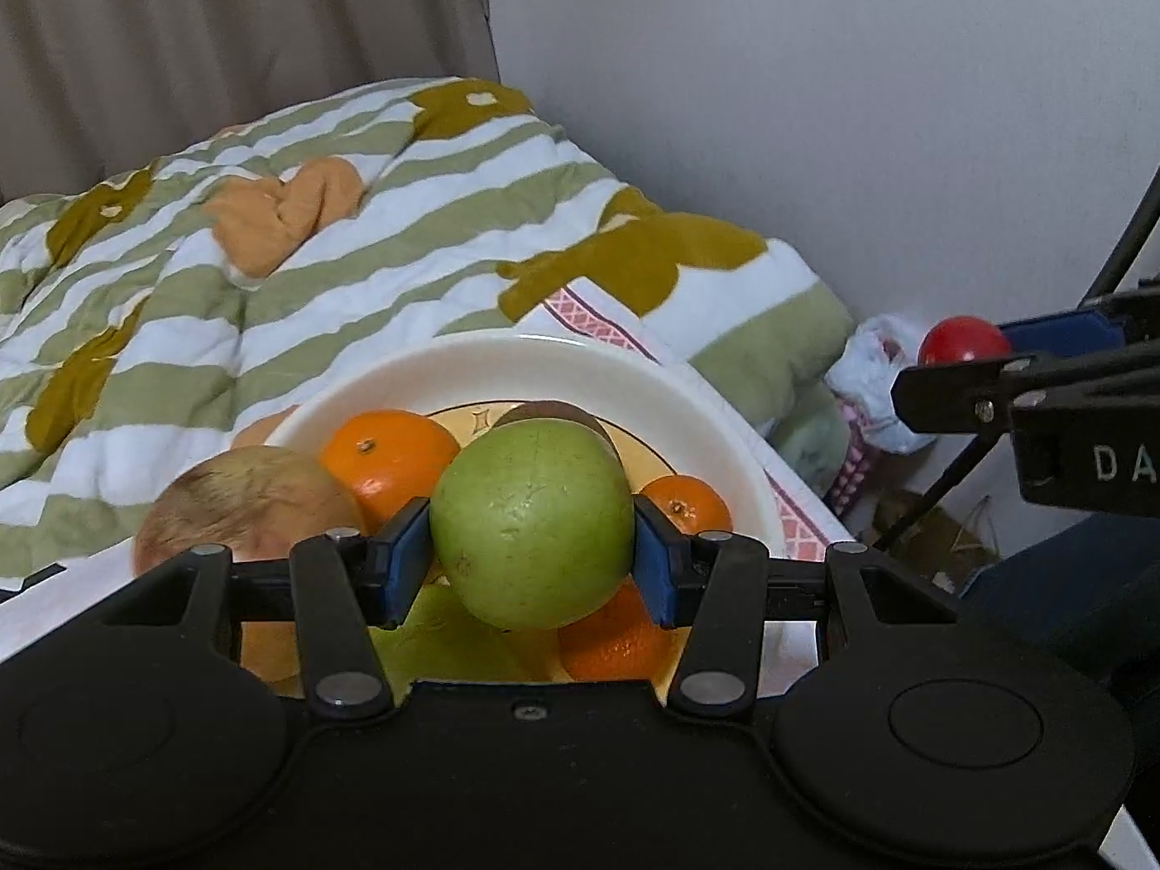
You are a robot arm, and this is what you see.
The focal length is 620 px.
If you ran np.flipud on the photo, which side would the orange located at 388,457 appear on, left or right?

Left

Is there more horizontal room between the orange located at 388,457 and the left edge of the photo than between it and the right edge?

No

